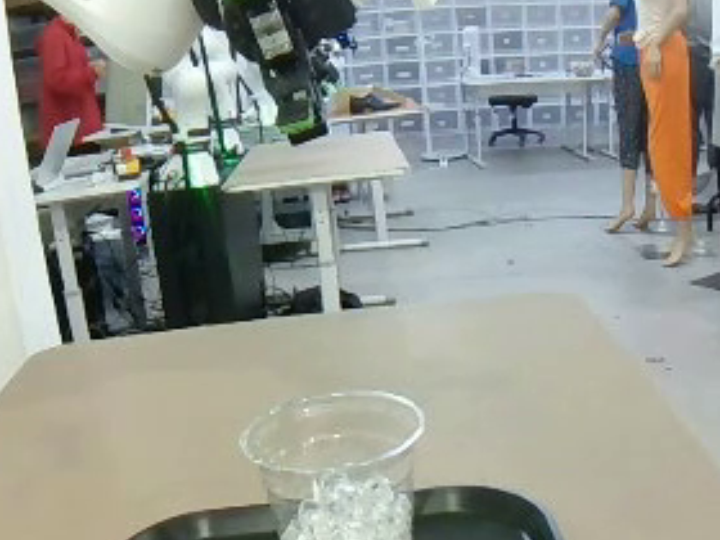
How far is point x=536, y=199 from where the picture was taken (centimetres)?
The camera is 576.3 centimetres from point x=536, y=199.

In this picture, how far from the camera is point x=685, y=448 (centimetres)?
Looks like 58.1 centimetres.

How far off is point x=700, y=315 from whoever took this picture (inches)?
Maybe 139.6 inches.

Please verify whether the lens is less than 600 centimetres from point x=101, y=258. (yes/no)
yes

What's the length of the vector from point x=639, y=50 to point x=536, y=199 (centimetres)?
I get 166.8 centimetres.

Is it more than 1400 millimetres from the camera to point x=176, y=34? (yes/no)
no

